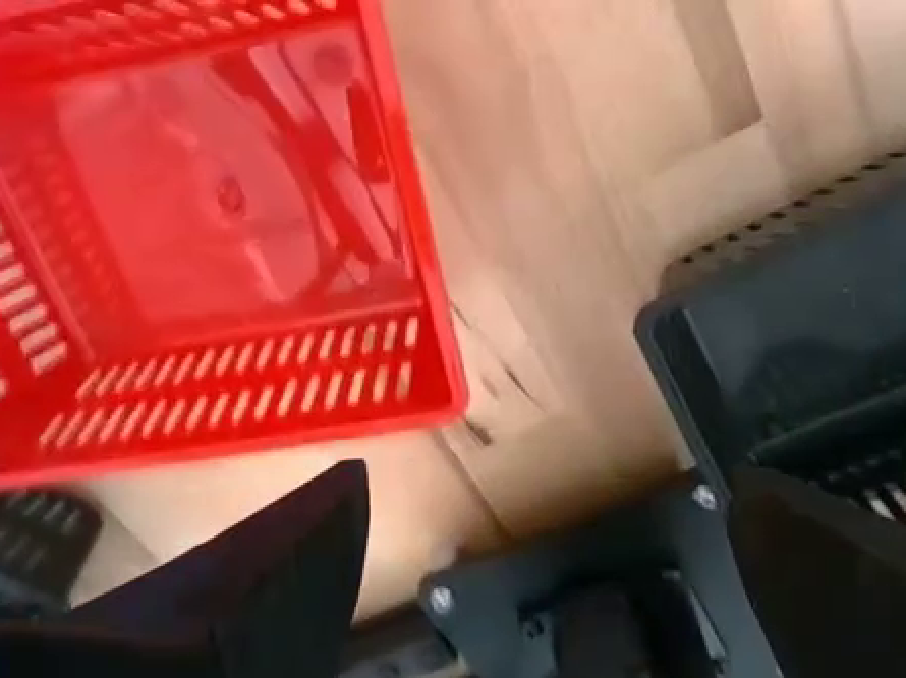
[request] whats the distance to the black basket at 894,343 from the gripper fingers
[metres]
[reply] ~0.169 metres
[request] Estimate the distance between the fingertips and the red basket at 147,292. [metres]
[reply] ~0.172 metres
